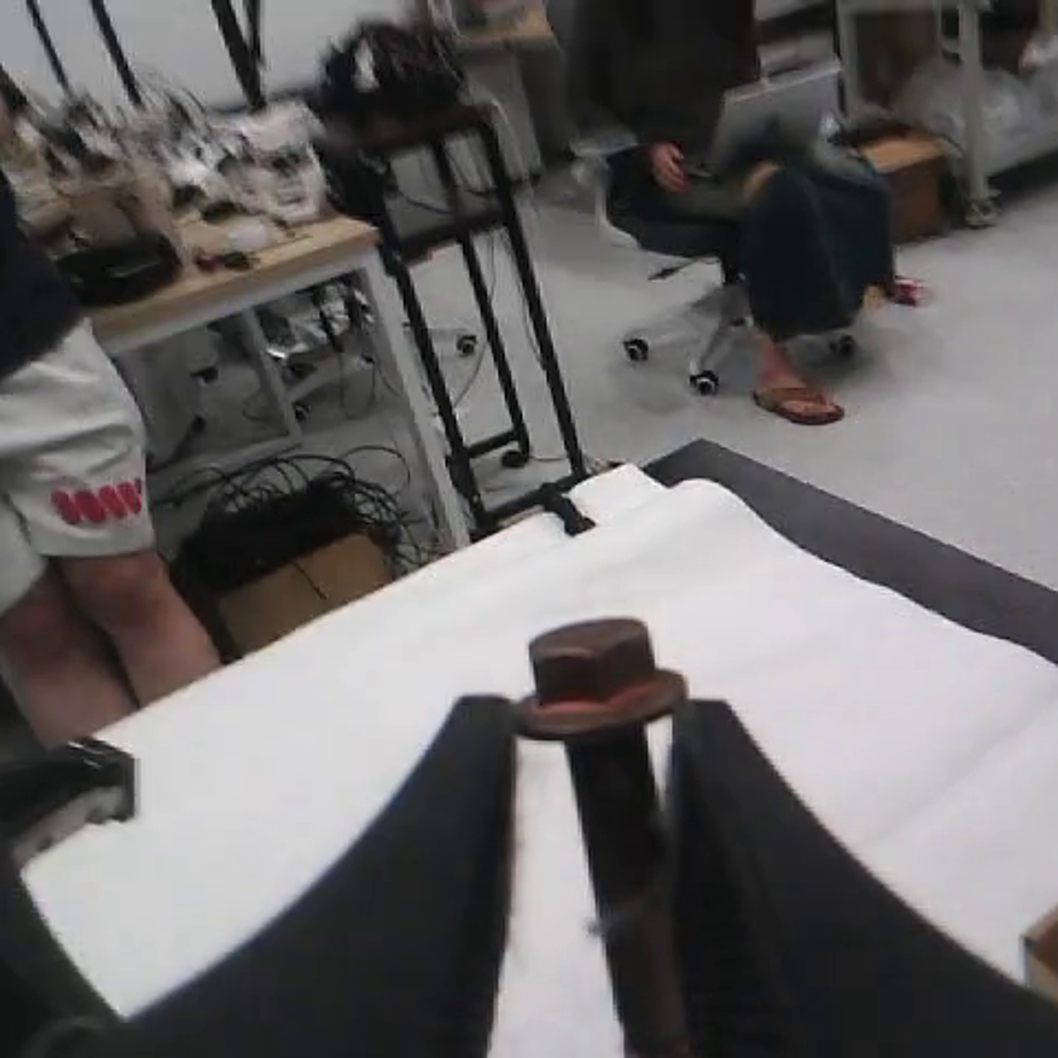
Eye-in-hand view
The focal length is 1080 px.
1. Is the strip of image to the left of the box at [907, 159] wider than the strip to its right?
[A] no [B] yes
[B]
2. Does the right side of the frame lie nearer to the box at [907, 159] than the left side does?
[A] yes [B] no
[A]
